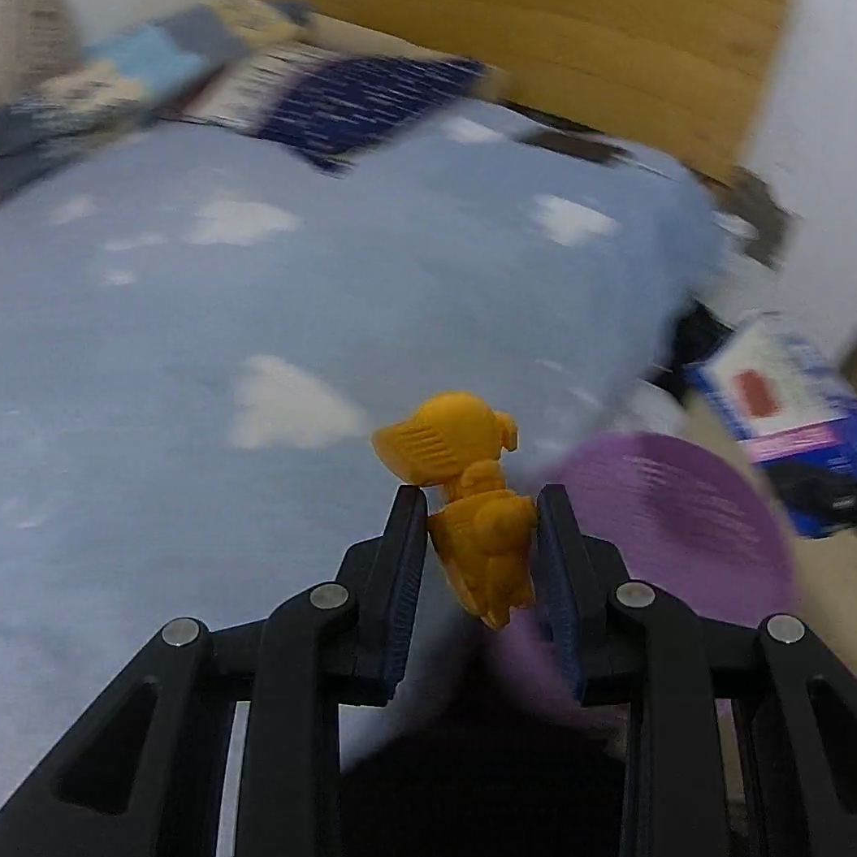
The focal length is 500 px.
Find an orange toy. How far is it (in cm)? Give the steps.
Location: (477, 487)
Endpoints: (425, 402), (533, 595)
Size in the image = √((533 - 425)² + (595 - 402)²) = 221 px
Actual size ≈ 5.5 cm
Depth = focal length · actual size / size in the image = 500 · 5.5 / 221 = 12.4 cm
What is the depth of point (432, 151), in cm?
65.4
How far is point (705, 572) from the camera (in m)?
0.370
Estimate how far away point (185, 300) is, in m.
0.392
